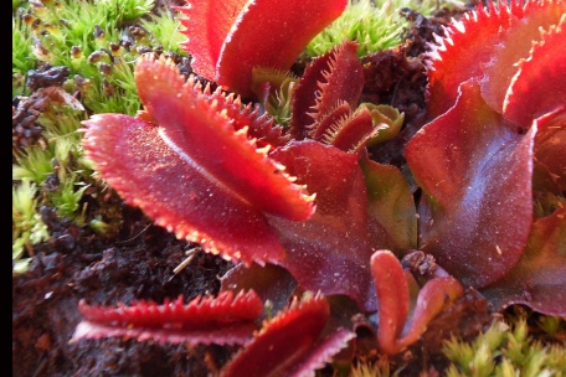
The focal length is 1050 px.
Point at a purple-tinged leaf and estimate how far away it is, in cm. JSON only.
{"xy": [473, 190], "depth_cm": 11.9}
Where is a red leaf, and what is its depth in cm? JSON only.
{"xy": [195, 168], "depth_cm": 11.2}
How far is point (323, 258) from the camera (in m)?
0.115
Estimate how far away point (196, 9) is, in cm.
12.4
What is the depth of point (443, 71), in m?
0.126
